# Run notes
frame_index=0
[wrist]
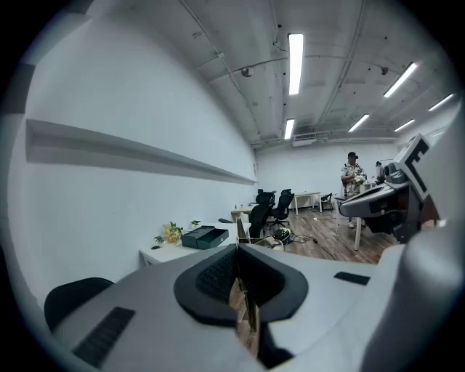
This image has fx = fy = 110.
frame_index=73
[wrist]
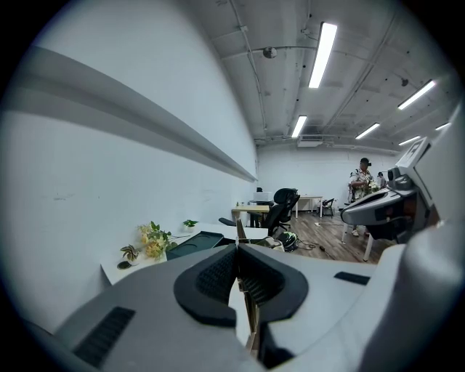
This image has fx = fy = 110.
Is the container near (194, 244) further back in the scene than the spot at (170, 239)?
No
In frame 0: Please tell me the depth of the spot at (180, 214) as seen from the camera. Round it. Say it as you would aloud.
One hundred centimetres
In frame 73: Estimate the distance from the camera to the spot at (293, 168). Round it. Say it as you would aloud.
Four hundred eight centimetres
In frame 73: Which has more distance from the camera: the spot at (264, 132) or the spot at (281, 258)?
The spot at (264, 132)
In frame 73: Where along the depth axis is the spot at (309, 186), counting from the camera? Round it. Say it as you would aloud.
Three hundred eighty-two centimetres
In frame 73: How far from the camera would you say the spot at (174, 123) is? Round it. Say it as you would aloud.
Fifty-eight centimetres
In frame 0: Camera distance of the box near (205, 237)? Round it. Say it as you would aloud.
Seventy-four centimetres
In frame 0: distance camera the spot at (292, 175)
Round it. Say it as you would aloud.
Four hundred twenty-five centimetres
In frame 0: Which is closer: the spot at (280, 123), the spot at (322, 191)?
The spot at (280, 123)
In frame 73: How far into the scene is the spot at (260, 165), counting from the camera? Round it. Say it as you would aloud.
Four hundred fifty-two centimetres
